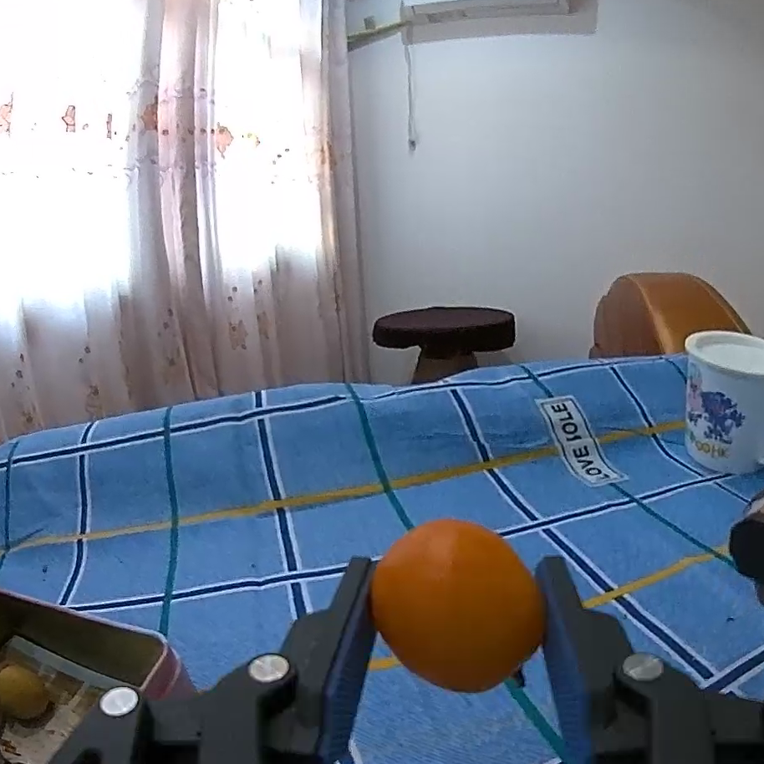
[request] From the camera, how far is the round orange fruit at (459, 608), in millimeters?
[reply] The camera is separated from the round orange fruit at (459, 608) by 96 millimeters.
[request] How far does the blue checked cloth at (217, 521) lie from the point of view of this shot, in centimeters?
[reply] The camera is separated from the blue checked cloth at (217, 521) by 32.1 centimeters.
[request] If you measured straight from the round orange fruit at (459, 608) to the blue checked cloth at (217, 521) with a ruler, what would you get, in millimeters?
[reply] The round orange fruit at (459, 608) and the blue checked cloth at (217, 521) sit about 279 millimeters from each other.
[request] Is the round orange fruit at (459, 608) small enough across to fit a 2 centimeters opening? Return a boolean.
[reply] false
